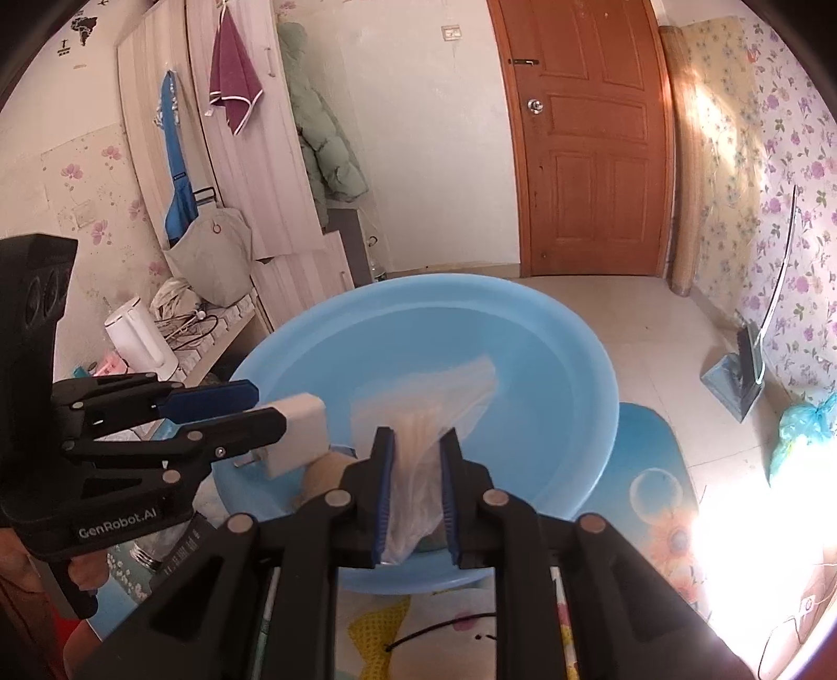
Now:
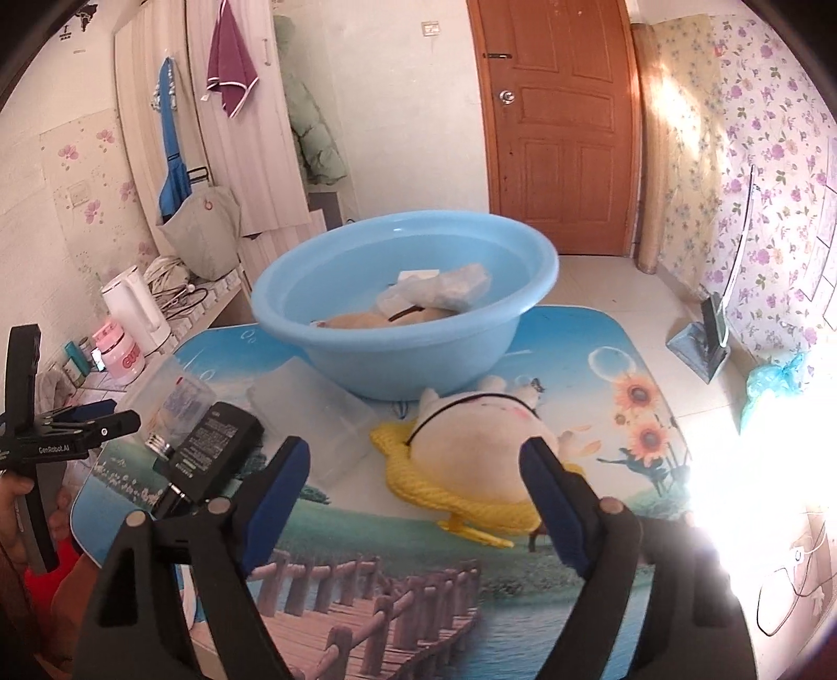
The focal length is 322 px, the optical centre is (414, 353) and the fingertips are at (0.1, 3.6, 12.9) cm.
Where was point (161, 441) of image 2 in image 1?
[145, 556]
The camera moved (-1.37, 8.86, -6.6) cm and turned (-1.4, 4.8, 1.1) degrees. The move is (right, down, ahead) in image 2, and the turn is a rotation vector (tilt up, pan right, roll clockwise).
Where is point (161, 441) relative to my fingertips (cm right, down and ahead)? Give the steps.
Match in image 1: (145, 556)
Lens distortion: too large to triangulate
Depth ~ 20.0 cm
Right of the camera ~ -21.2 cm
Down from the camera ~ 7.4 cm
Offset = (right, down, depth) - fingertips = (-21.2, 7.4, 20.0) - (0.1, 3.6, 12.9) = (-21.3, 3.8, 7.1) cm
Between the fingers? no
